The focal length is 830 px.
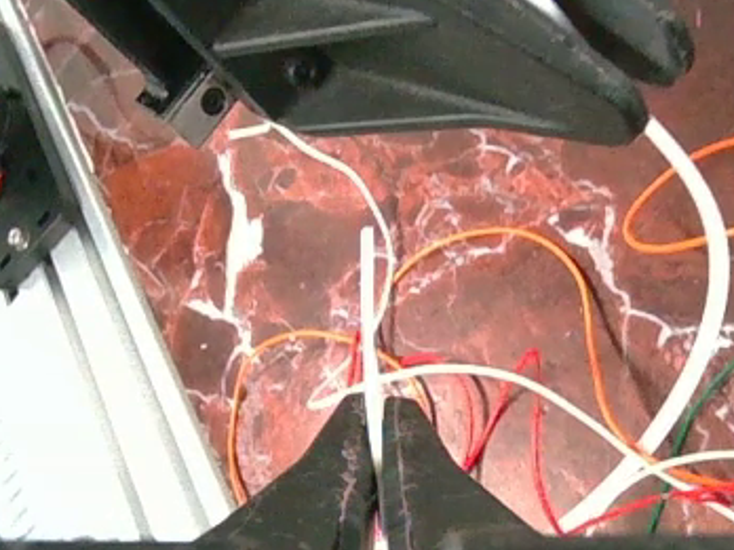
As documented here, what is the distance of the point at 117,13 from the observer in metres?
0.162

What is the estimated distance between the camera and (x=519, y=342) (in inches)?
11.24

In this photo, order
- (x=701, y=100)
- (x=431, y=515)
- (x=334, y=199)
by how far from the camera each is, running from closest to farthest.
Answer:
(x=431, y=515) < (x=701, y=100) < (x=334, y=199)

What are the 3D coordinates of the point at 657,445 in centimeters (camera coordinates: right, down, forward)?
(8.9, 5.2, 24.9)

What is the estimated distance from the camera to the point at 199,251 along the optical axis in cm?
38.7

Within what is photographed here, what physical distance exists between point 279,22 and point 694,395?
17.2 centimetres

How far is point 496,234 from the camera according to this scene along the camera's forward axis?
303 millimetres

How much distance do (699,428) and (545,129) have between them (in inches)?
5.95

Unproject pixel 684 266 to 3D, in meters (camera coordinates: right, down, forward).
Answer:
(0.101, -0.003, 0.261)

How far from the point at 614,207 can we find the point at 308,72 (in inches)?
5.90

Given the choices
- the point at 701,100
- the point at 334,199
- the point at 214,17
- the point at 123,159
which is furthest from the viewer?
the point at 123,159

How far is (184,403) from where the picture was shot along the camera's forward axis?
36.1cm

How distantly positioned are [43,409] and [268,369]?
0.138 metres

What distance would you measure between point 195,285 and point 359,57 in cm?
24.4

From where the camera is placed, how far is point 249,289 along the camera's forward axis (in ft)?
1.190

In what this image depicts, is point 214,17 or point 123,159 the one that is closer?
point 214,17

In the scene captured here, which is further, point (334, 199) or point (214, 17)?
point (334, 199)

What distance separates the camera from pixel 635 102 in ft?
0.394

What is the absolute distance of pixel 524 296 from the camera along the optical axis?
0.290 metres

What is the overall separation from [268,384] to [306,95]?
19.2cm

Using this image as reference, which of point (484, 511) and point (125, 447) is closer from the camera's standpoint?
point (484, 511)

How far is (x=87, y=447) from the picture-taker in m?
0.384

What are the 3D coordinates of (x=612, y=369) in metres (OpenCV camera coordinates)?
(0.080, 0.031, 0.265)
